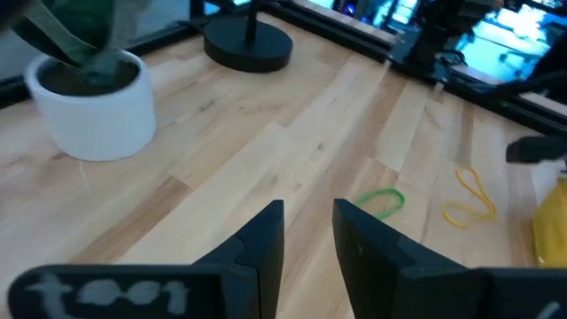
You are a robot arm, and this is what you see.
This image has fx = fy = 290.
Q: Is the white plant pot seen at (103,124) less than 57 cm from the gripper's fingertips? (yes/no)
A: Yes.
Q: gap between jaw tips and the shallow yellow plastic bin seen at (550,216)? In cm, please. Leave out the unit.
A: 35.3
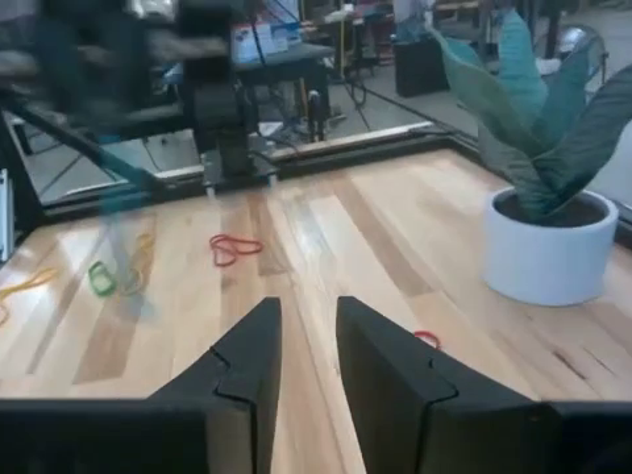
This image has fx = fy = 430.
Q: Is the white plant pot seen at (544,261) less than 21 cm from the gripper's fingertips? (yes/no)
A: No.
